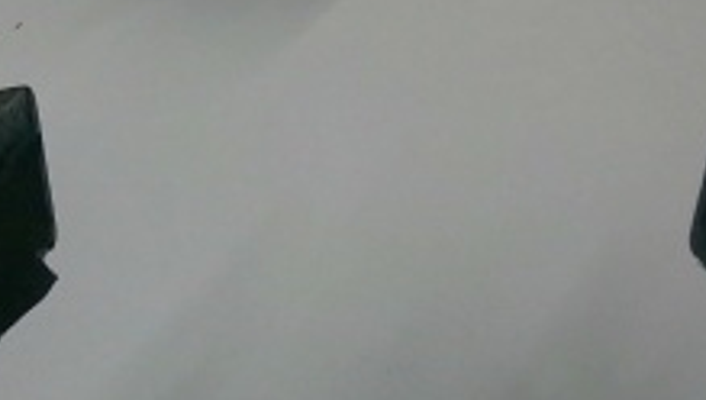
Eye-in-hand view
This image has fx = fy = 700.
> What's the z-distance of the surface at (x=49, y=59) from the camera? Measure in m. Just the number.
0.269
> How far is the surface at (x=333, y=91) from where the picture was taken? Measure in m. Just the number.
0.221
> Tell me the distance from the viewpoint to the surface at (x=520, y=43). Measure in m. Just the number.
0.219
> What's the depth of the surface at (x=175, y=133) in this frame? Measure in m. Just the number.
0.222
> Now find how far the surface at (x=520, y=43) is from the surface at (x=539, y=130). Measure in m. Just the number.
0.040
> More than 0.5 meters between the camera and the surface at (x=539, y=130)? True or false?
False.
> Tell me the distance from the camera to the surface at (x=53, y=124). Measure in m. Just the number.
0.240
